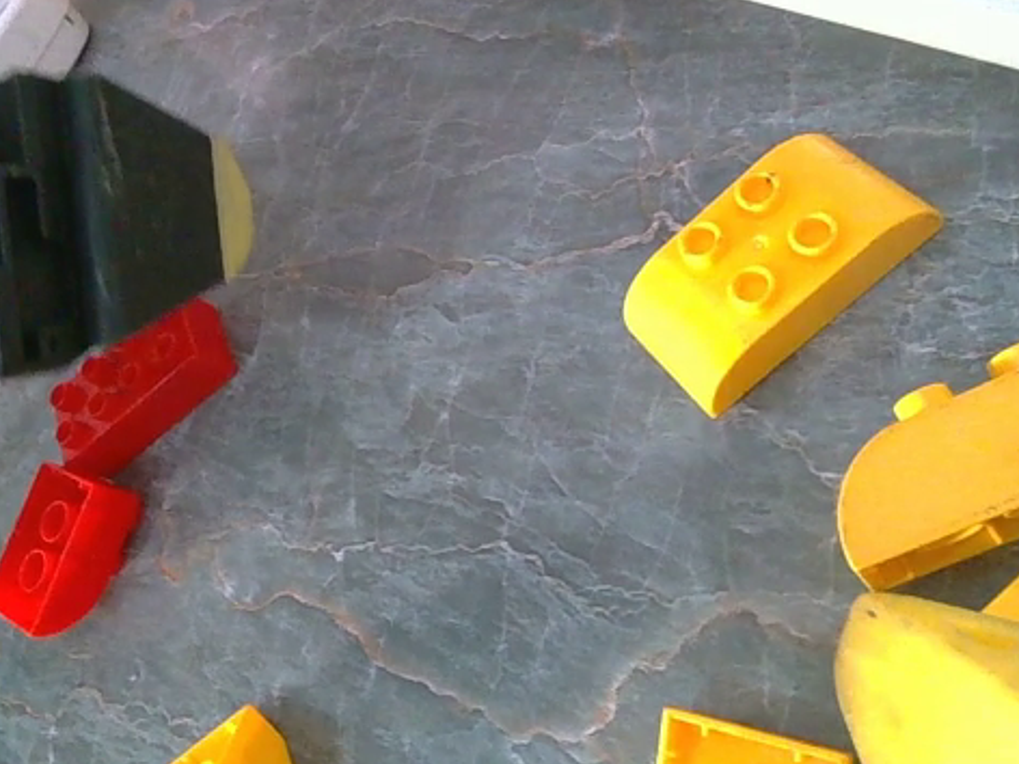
(1) Starting at the yellow lego located at <981, 467> in the picture, would you move down or up to reach the curved yellow brick located at <814, 227>?
Solution: Up.
(2) Is the curved yellow brick located at <814, 227> less broad than 0.02 metres? Yes or no?
Solution: No.
(3) For the yellow lego located at <981, 467> to end up horizontally centred in the image, which way sideways does it need to move?
Solution: Left.
(4) Which way sideways should the curved yellow brick located at <814, 227> move so that it sits halfway across the photo horizontally?
Solution: Left.
